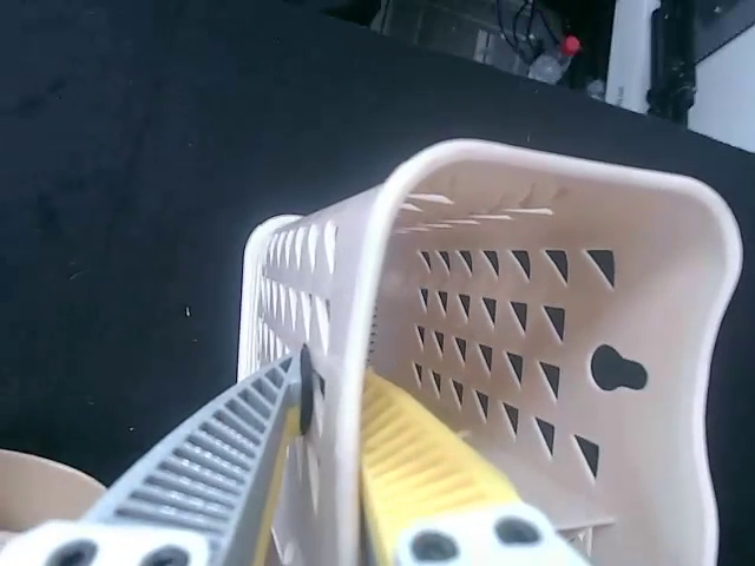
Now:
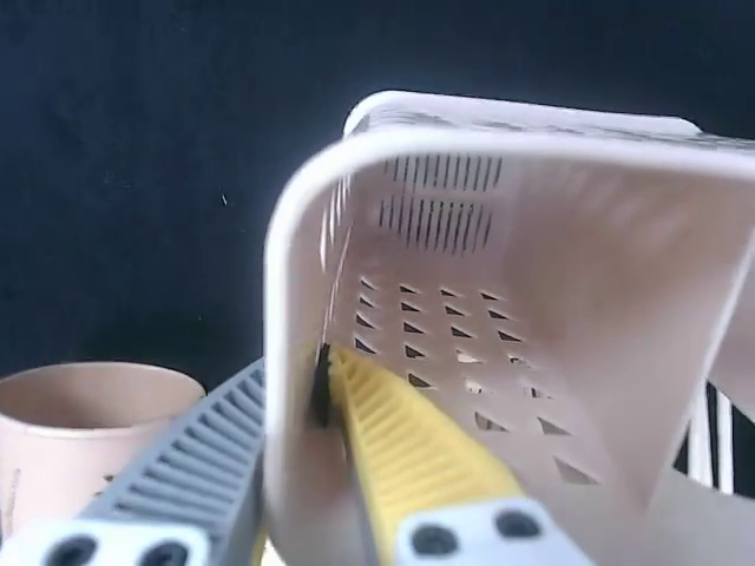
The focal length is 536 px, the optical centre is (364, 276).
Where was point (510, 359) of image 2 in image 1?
hidden
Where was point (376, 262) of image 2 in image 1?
hidden
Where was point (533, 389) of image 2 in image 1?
hidden
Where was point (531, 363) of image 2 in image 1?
hidden
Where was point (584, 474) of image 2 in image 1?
out of view
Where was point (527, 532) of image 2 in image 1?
on the gripper
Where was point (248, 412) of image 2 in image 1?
on the gripper
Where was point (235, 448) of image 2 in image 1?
on the gripper
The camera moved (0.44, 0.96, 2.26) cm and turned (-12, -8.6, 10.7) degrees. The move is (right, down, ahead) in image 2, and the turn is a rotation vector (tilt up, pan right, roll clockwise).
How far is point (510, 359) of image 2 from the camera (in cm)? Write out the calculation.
Same point in image 1: hidden, so can't triangulate
Estimated depth ~ 18.7 cm
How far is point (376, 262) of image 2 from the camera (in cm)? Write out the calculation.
Same point in image 1: hidden, so can't triangulate
Estimated depth ~ 23.8 cm
